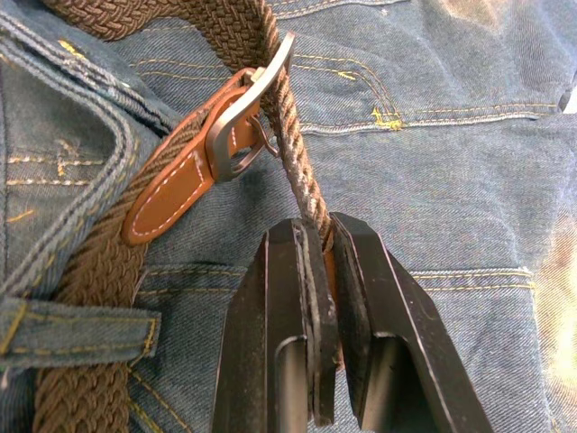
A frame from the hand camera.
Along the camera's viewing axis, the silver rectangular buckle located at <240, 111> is 8.9 cm out.
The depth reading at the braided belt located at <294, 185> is 9.3 cm.
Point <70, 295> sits 7.5 cm from the camera.
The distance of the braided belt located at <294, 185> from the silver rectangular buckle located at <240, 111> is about 2.3 cm.
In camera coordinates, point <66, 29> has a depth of 12.1 cm.
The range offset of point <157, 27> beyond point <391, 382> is 8.6 cm.
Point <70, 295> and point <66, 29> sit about 9.8 cm from each other.
